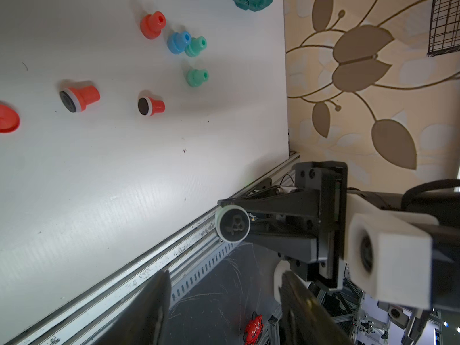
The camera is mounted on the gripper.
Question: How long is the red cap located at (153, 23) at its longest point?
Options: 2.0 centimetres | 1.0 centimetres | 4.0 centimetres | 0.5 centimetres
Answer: 4.0 centimetres

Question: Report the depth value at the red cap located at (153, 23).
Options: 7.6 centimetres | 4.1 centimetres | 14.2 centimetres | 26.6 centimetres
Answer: 26.6 centimetres

